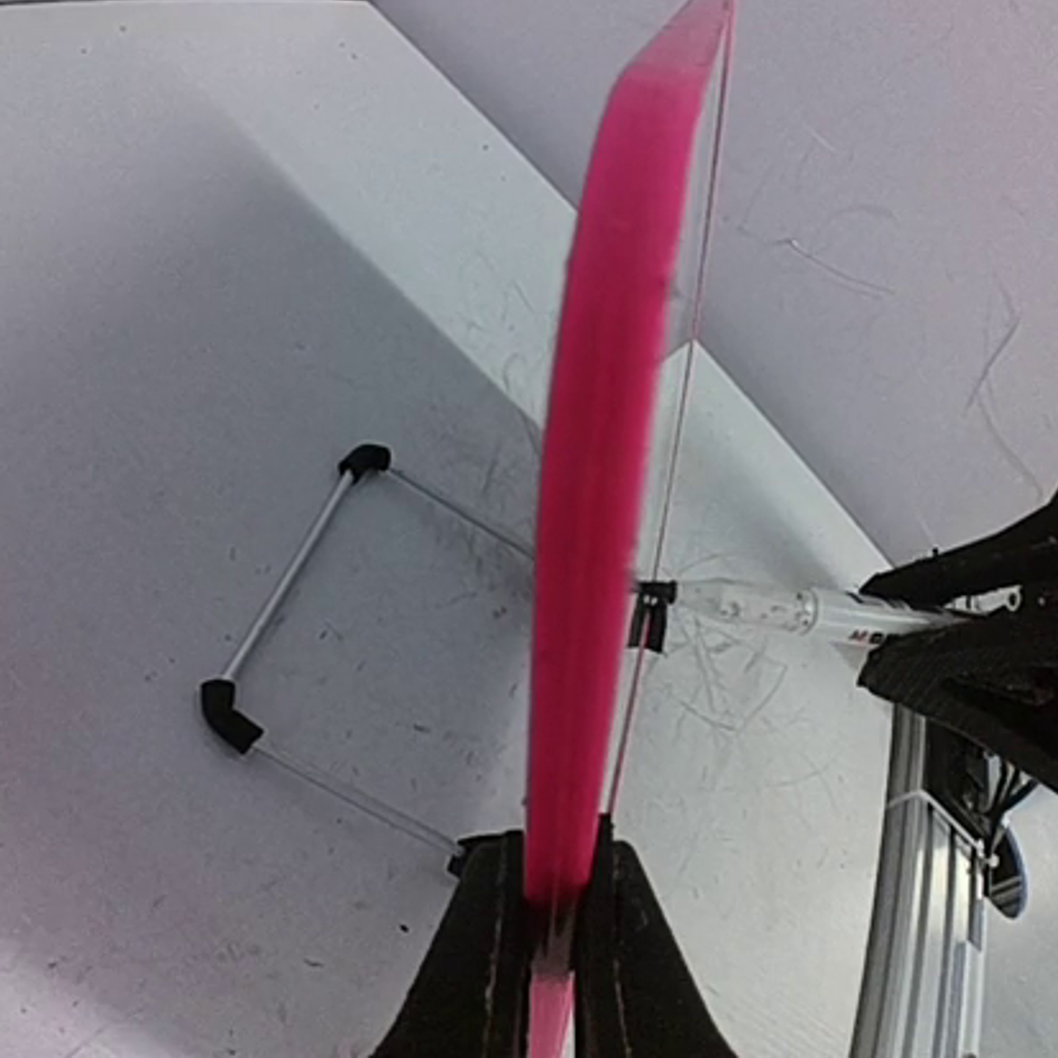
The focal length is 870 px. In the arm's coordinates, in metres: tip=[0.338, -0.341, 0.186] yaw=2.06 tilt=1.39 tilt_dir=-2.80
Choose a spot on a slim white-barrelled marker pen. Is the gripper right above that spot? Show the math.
Slim white-barrelled marker pen: pixel (773, 606)
Going straight down, the gripper lands at: (138, 1017)
Gap right in the image ≈ 0.050 m
Gap up in the image ≈ 0.065 m
Image right, in the arm's axes = (cos(yaw), sin(yaw)) = (cos(2.06), sin(2.06)) = (-0.470, 0.883)
Image up, in the arm's axes = (-sin(yaw), cos(yaw)) = (-0.883, -0.470)
Move = gap right · image right + gap up · image up = 0.050 · (-0.470, 0.883) + 0.065 · (-0.883, -0.470) = (-0.081, 0.014) m
New position = tip + move = (0.338, -0.341) + (-0.081, 0.014) = (0.257, -0.327) m
Distance to move = √((-0.081)² + 0.014²) = 0.082 m
Lined up (within 0.02 m)? 0.082 ≥ 0.02, so no
